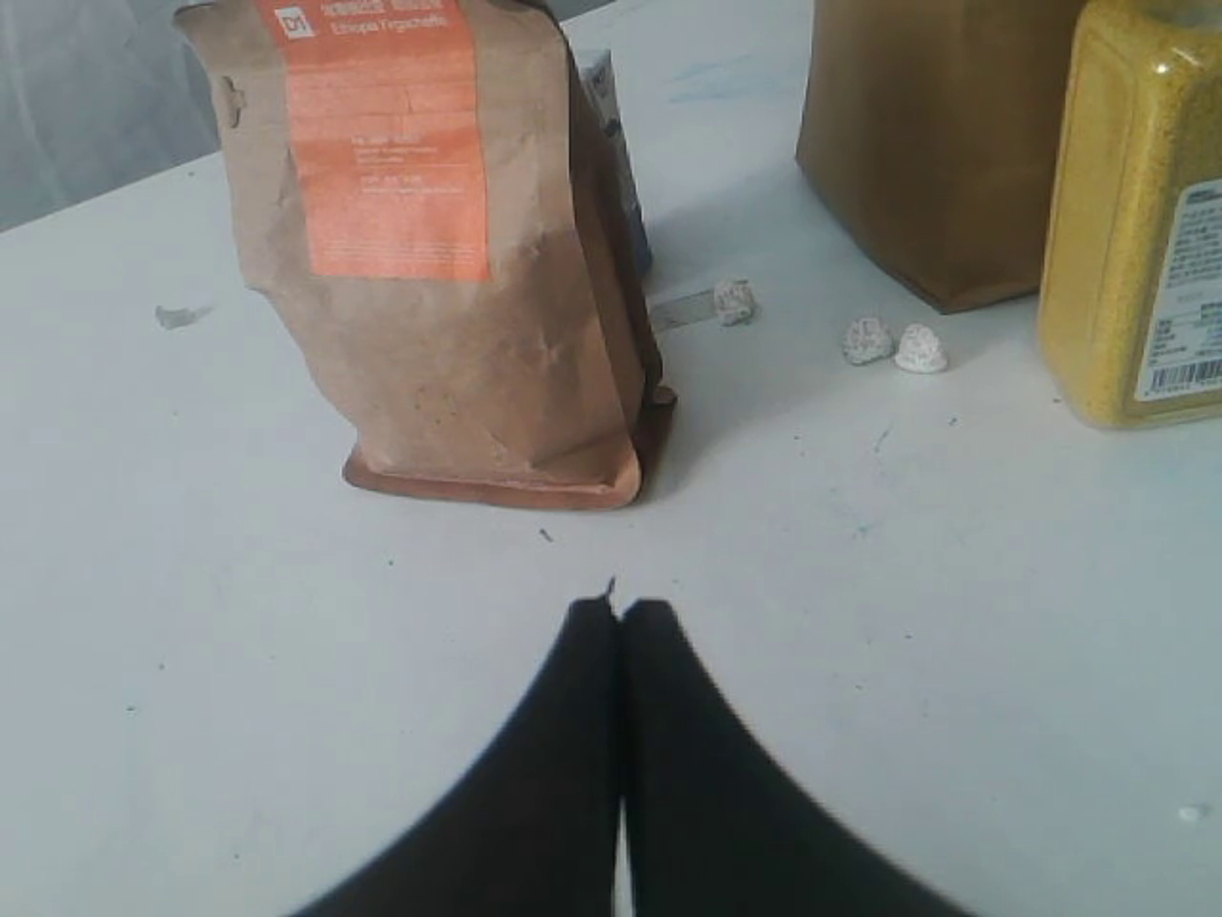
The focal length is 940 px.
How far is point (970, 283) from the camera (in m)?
0.357
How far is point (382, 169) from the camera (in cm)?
26.7
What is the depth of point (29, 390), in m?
0.464
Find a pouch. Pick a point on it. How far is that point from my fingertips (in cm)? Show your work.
Where the fingertips would meet: pixel (620, 666), depth ≈ 12.0 cm
Pouch: pixel (442, 251), depth ≈ 27.3 cm
Ahead = object depth - fingertip depth = 27.3 - 12.0 = 15.3 cm
Right of the fingertips ≈ -5.0 cm
Down from the fingertips ≈ -8.0 cm
Straight-line distance = √(ahead² + right² + down²) = √(15.3² + (-5.0)² + (-8.0)²) = 18.0 cm
